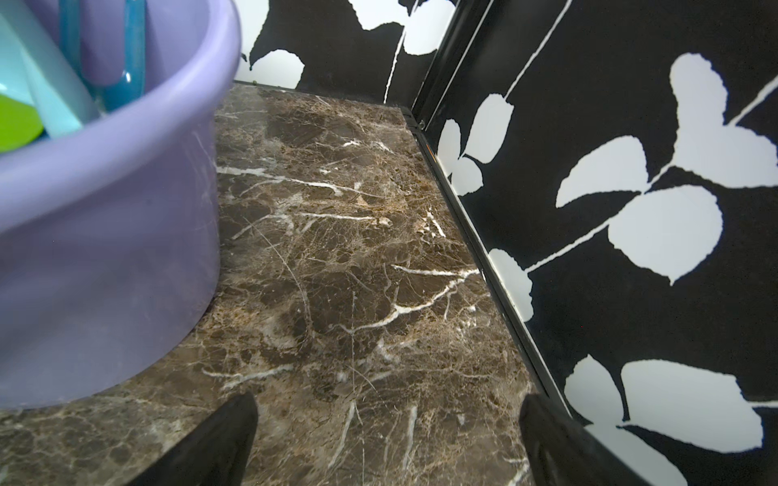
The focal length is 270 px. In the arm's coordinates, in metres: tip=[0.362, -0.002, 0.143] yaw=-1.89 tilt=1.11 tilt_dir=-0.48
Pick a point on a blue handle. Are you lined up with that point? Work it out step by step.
Blue handle: pixel (135, 42)
Where the gripper would land if it went straight down: (329, 432)
Error right in the picture ≈ -0.143 m
Error up in the picture ≈ 0.151 m
Picture right, in the arm's axes = (cos(yaw), sin(yaw)) = (cos(-1.89), sin(-1.89)) = (-0.314, -0.949)
Picture up, in the arm's axes = (-sin(yaw), cos(yaw)) = (0.949, -0.314)
Move = error right · picture right + error up · picture up = -0.143 · (-0.314, -0.949) + 0.151 · (0.949, -0.314) = (0.188, 0.088) m
New position = tip + move = (0.362, -0.002) + (0.188, 0.088) = (0.550, 0.086) m
Distance to move = √(0.188² + 0.088²) = 0.208 m
Lined up (within 0.02 m)? 0.208 ≥ 0.02, so no
